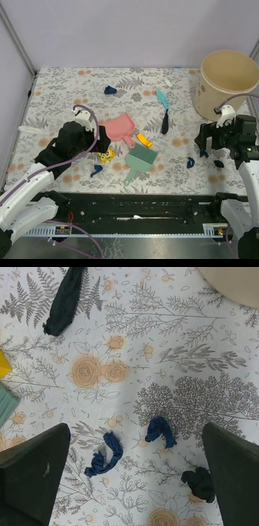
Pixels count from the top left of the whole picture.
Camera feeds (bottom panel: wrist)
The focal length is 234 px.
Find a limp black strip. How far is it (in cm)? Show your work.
Position in the image: (63, 300)
Endpoints: (55, 295), (77, 305)
Apparent size = sqrt((77 - 55)^2 + (305 - 295)^2) = 24 px
Physical size ≈ 3.1 cm
Distance from the camera = focal length * physical size / apparent size = 234 * 3.1 / 24 = 30.2 cm
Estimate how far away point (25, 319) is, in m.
0.333
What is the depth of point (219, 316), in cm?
29.4
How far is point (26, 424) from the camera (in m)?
0.325
